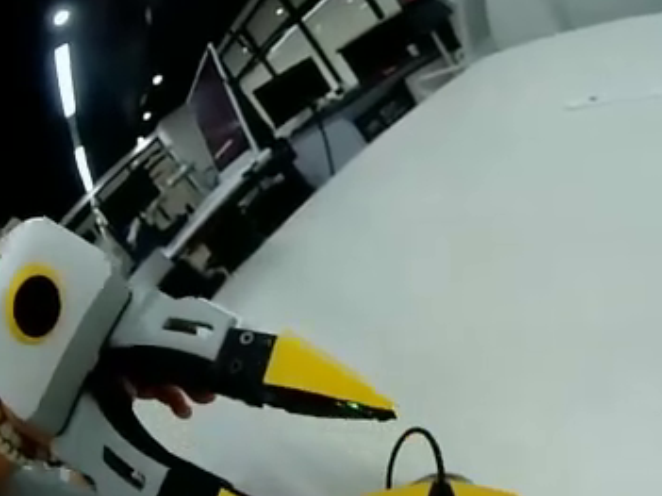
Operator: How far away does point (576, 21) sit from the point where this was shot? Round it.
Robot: 0.89 meters
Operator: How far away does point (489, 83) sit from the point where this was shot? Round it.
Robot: 0.68 meters
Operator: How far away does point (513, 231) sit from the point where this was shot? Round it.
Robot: 0.27 meters
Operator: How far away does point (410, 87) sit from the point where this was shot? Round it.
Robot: 2.18 meters
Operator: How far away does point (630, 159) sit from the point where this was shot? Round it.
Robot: 0.24 meters
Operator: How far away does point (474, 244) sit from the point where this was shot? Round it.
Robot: 0.28 meters
